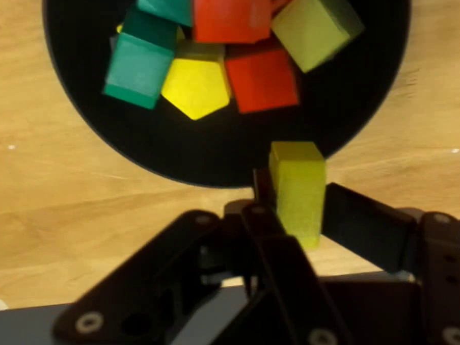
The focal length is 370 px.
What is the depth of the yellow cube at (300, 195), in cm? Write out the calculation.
Physical span ≈ 1.9 cm
Endpoints: (275, 195), (324, 195)
Apparent span = 324 − 275 = 49 px
Distance = focal length × physical span ÷ apparent span = 370 × 1.9 ÷ 49 = 14.3 cm
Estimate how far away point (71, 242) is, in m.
0.365
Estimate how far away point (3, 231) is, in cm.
35.7
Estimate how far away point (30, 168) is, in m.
0.309
